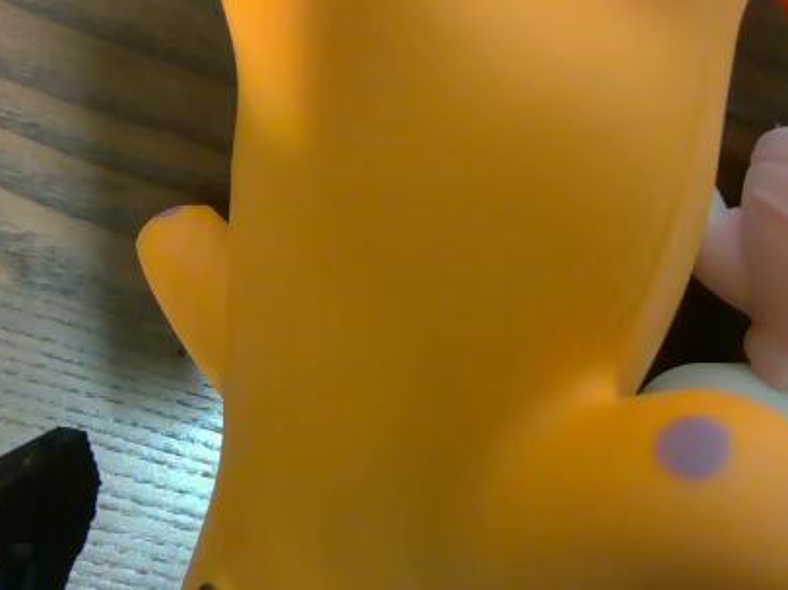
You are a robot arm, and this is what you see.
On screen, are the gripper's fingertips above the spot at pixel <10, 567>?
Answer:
yes
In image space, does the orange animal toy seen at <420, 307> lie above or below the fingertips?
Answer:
above
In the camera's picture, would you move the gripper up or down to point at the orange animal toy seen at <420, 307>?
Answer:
up
